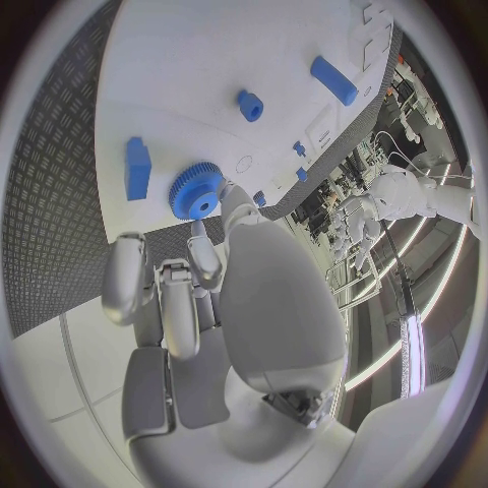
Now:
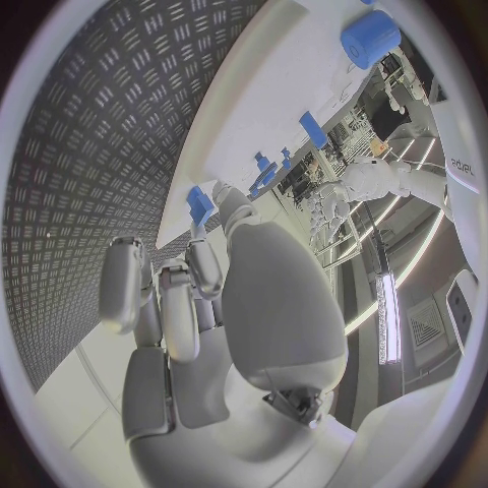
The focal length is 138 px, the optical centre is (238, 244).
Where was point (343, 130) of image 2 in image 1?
[361, 164]
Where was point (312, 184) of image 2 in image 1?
[330, 218]
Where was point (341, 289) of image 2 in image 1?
[355, 332]
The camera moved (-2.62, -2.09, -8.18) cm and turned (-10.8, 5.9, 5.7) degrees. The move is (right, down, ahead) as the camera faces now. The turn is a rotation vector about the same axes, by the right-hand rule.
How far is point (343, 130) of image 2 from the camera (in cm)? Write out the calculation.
Match in image 1: (361, 164)
Lens distortion: too large to triangulate
Depth by eye ≈ 184.2 cm
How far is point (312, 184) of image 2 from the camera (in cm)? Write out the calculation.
Match in image 1: (330, 218)
Lens distortion: too large to triangulate
Depth by eye ≈ 169.8 cm
